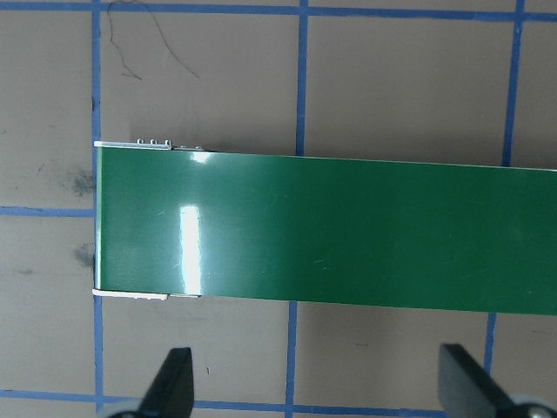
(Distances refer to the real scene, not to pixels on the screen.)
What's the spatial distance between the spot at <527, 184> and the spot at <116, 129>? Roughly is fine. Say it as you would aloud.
Forty-six centimetres
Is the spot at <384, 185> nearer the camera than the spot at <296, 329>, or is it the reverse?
The spot at <384, 185>
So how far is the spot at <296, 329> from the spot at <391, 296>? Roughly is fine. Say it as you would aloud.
Fourteen centimetres
